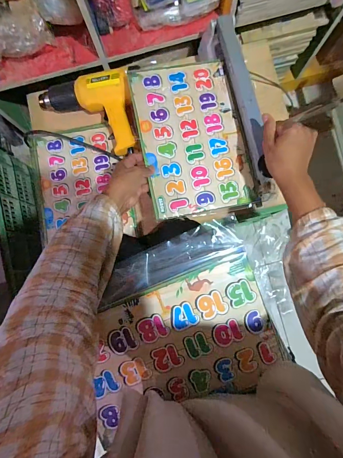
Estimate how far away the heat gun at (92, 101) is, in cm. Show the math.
Edge pixels: (38, 98), (129, 98)
True size ≈ 20.2 cm
Size in the image = 129 − 38 = 91 px
Focal length ≈ 260 px
Depth = focal length × true size ÷ size in the image = 260 × 20.2 ÷ 91 = 57.7 cm
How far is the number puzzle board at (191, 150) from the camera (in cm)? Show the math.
Edge pixels: (175, 65), (206, 212)
True size ≈ 29.7 cm
Size in the image = √((206 − 175)² + (212 − 65)²) = 150 px
Depth = focal length × true size ÷ size in the image = 260 × 29.7 ÷ 150 = 51.5 cm
